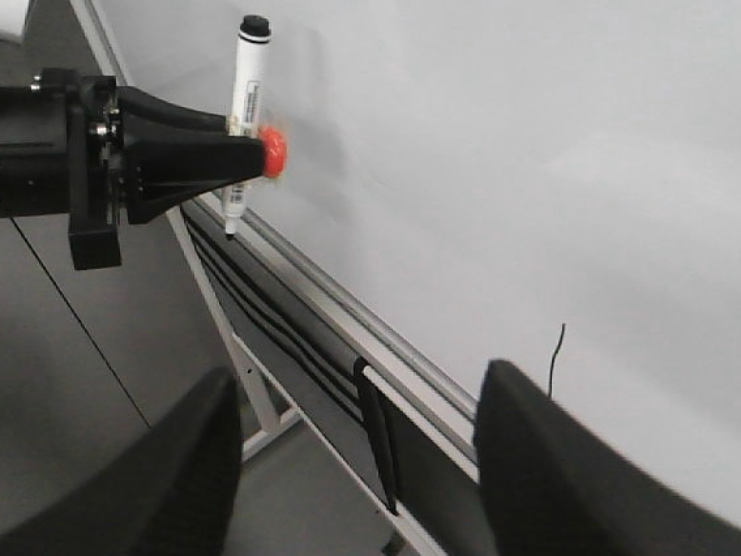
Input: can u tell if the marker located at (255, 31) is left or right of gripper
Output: Left, as far as I can tell.
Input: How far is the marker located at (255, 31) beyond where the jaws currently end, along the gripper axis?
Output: Looks like 215 mm.
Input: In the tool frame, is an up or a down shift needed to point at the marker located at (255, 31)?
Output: It's up.
